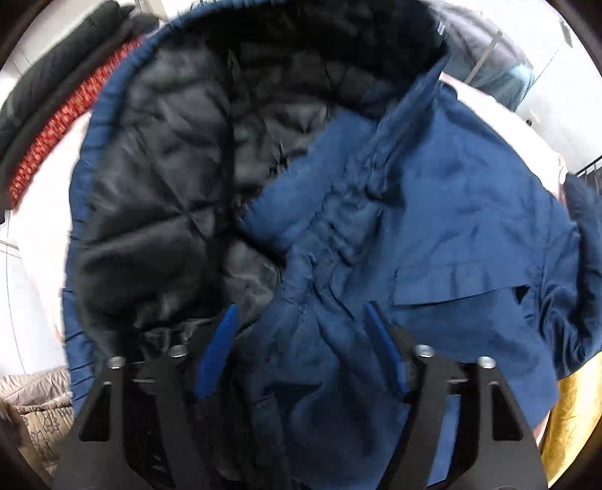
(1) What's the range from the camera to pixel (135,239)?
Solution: 9.2 centimeters.
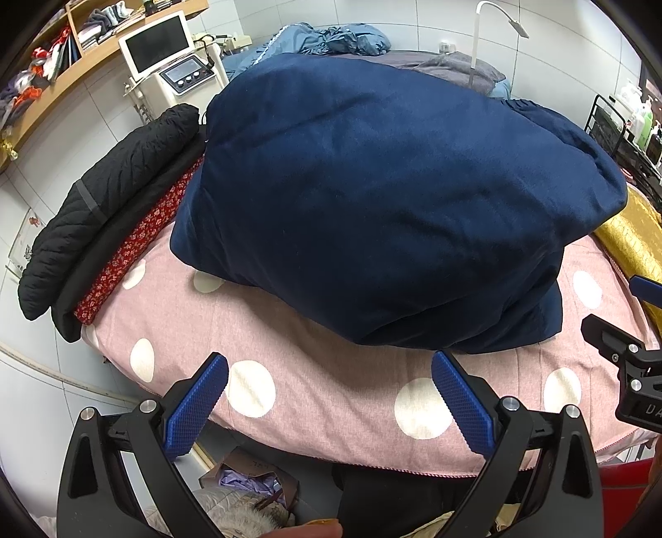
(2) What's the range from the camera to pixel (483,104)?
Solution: 11.4 centimeters.
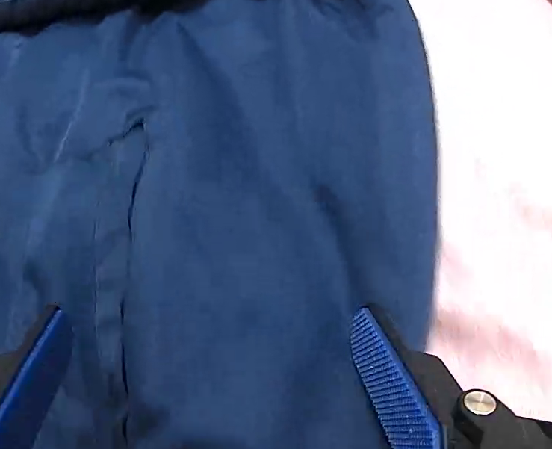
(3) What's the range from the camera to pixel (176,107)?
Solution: 18.6 centimeters.
